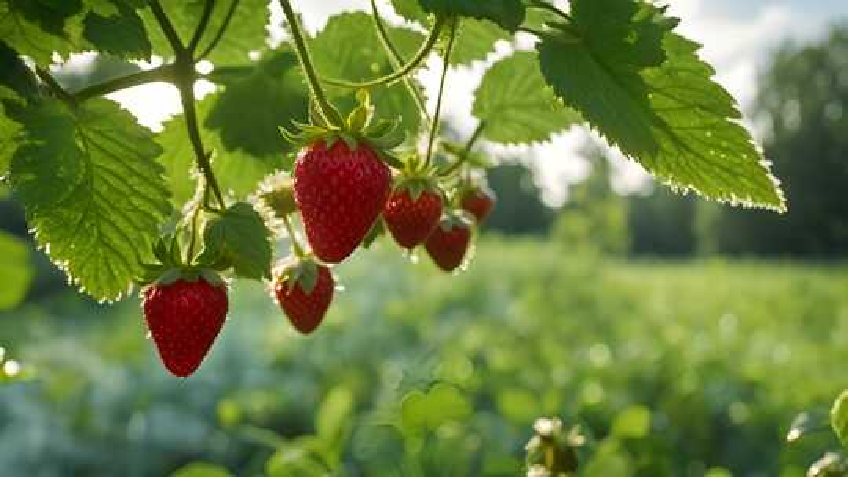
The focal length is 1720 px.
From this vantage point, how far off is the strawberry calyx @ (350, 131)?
That's 50 centimetres.
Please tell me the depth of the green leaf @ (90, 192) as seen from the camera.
48 centimetres, roughly.
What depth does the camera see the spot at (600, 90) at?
I'd say 47 centimetres.
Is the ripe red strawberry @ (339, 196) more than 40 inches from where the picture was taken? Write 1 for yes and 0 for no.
0
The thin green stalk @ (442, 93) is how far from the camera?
Close to 50 centimetres.
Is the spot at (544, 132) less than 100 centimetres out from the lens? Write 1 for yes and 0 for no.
1
